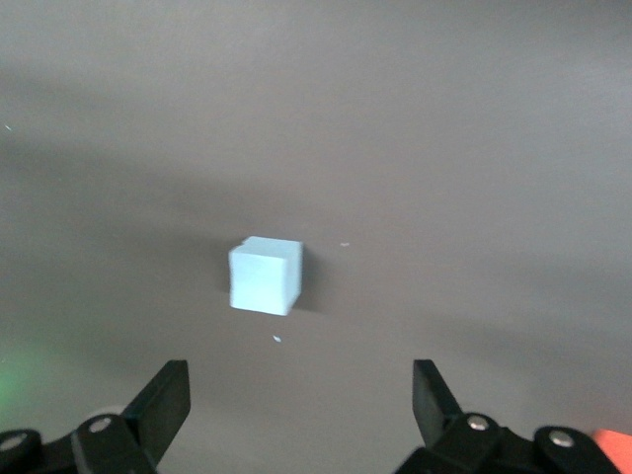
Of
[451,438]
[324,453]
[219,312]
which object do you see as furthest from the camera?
[324,453]

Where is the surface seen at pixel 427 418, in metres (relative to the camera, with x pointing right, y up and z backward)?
(0.037, -0.061, -0.128)

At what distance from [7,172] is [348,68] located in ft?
1.424

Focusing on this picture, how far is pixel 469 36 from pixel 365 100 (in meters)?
0.105

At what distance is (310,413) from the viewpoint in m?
0.490

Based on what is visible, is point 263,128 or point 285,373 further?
point 285,373

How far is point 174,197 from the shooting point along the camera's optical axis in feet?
1.434

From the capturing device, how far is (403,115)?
1.202 feet

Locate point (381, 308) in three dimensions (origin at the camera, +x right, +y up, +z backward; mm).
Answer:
(71, -79, -430)

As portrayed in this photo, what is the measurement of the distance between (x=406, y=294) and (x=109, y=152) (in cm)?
37.4

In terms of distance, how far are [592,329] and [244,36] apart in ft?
1.517

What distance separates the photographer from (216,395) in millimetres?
510

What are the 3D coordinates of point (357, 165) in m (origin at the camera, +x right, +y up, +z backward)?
(0.040, 0.074, -0.388)

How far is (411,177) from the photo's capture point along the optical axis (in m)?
0.382

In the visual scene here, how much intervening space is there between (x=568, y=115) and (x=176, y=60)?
38.2 centimetres

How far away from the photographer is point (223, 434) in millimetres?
528

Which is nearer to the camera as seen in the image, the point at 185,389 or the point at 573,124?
the point at 185,389

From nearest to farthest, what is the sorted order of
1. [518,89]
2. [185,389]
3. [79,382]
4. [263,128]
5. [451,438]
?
[451,438] → [185,389] → [518,89] → [263,128] → [79,382]

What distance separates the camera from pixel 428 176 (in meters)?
0.379

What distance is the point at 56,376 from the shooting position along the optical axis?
1.820 feet

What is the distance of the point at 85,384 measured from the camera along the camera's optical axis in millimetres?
549

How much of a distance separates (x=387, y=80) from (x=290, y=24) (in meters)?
0.107

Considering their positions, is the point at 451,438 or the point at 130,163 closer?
the point at 451,438
